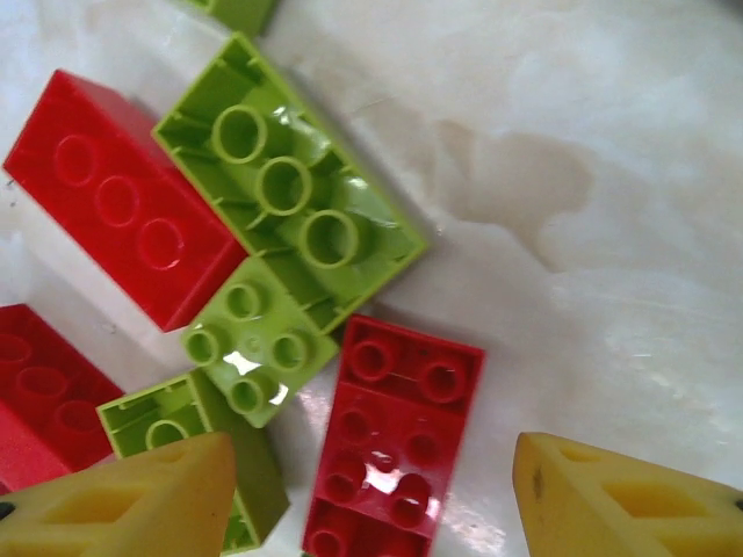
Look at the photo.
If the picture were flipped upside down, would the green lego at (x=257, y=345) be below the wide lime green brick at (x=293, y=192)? No
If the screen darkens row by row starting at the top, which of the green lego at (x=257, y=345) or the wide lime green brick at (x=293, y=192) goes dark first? The wide lime green brick
